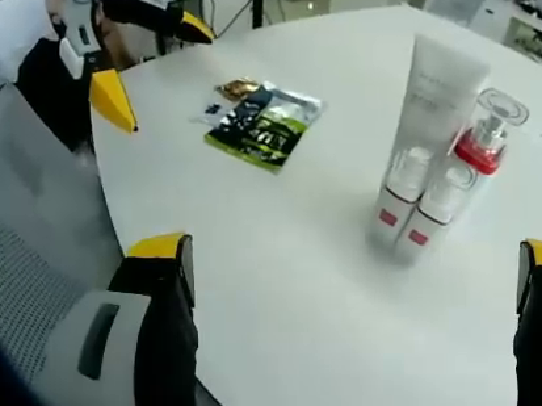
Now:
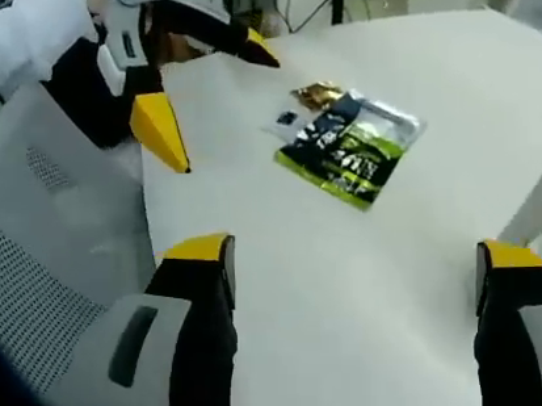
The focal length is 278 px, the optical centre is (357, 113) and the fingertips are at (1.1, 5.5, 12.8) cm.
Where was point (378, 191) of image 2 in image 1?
[286, 157]
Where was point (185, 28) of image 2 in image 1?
[129, 17]
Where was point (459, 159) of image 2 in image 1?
[356, 130]
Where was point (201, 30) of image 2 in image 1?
[142, 18]
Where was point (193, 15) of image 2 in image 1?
[135, 5]
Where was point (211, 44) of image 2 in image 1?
[152, 29]
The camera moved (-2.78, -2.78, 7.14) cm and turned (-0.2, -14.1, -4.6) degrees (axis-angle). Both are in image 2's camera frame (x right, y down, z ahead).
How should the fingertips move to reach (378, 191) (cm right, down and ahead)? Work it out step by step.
In image 1: (286, 157)
Lens distortion: small
With the camera's turn undone = (286, 157) rotated by (0.2, 14.1, 4.6) degrees = (353, 152)
Parallax in y = 152 − 191 = -39 px
Pixels from centre = 152 − 113 = 39 px
Depth = (focal length × move down − pixels from centre × move ahead) / parallax = (278 × (-2.78) − 39 × 7.14) / (-39) = (-772.84 − 278.46) / (-39) = -1051.3 / (-39) = 27.0 cm
Right of the camera ≈ 2.1 cm
Down from the camera ≈ 7.7 cm
Offset = (right, down, depth) − fingertips = (2.1, 7.7, 27.0) − (1.1, 5.5, 12.8) = (1.0, 2.2, 14.2) cm
Is that point where the fingertips would close? no
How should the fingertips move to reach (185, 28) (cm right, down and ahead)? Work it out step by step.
In image 1: (129, 17)
Lens distortion: too large to triangulate
Depth ≈ 19.4 cm
Right of the camera ≈ -14.6 cm
Down from the camera ≈ -7.2 cm
Offset = (right, down, depth) − fingertips = (-14.6, -7.2, 19.4) − (1.1, 5.5, 12.8) = (-15.7, -12.7, 6.6) cm
Is that point where the fingertips would close? no
